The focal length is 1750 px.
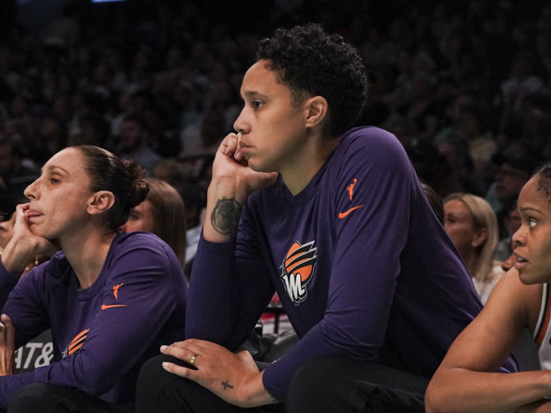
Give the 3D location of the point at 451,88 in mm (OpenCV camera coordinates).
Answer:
(1564, -1055, 15538)

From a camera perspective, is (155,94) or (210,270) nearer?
(210,270)

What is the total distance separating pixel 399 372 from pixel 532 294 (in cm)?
38

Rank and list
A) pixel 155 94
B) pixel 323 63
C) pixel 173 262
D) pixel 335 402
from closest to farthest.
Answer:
1. pixel 335 402
2. pixel 323 63
3. pixel 173 262
4. pixel 155 94

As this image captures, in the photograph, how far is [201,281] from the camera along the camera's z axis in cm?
491

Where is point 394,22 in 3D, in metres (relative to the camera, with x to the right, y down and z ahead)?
(1.26, -1.96, 18.55)

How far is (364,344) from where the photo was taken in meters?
4.11

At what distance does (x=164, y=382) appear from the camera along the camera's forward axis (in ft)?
14.4

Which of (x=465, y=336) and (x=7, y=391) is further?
(x=7, y=391)

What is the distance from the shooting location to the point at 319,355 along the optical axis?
4172 millimetres

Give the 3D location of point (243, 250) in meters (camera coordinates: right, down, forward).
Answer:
(-0.10, 0.13, 5.15)

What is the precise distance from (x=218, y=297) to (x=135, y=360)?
18.3 inches

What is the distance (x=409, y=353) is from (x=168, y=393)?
0.63m

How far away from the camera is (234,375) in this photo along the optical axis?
4496mm

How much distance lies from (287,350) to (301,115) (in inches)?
65.0

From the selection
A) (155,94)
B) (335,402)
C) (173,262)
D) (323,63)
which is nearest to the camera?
(335,402)

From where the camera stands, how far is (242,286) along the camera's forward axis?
16.7 feet

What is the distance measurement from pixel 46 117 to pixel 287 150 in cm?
1363

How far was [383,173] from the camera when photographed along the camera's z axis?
436 cm

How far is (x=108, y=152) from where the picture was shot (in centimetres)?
596

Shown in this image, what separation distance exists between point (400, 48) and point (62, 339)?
12.2 meters

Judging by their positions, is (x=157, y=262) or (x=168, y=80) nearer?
(x=157, y=262)

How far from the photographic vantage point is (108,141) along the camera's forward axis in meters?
17.1
